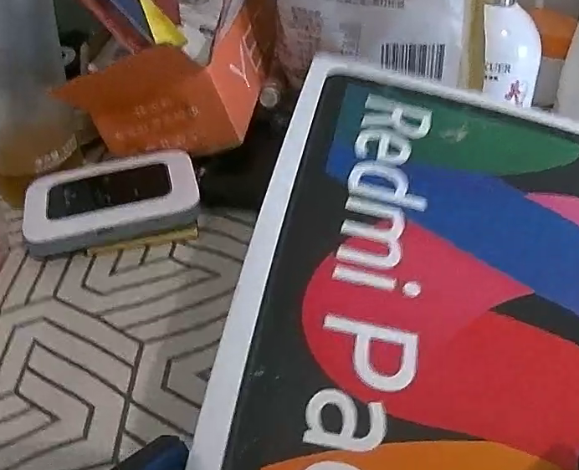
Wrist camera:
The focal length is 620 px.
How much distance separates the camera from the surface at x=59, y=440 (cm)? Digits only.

22.9

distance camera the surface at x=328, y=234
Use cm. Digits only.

18.1

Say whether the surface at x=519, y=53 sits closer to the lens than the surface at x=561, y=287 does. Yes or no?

No.

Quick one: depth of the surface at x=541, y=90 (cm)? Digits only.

42.1

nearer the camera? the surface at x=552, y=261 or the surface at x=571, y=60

surface at x=552, y=261

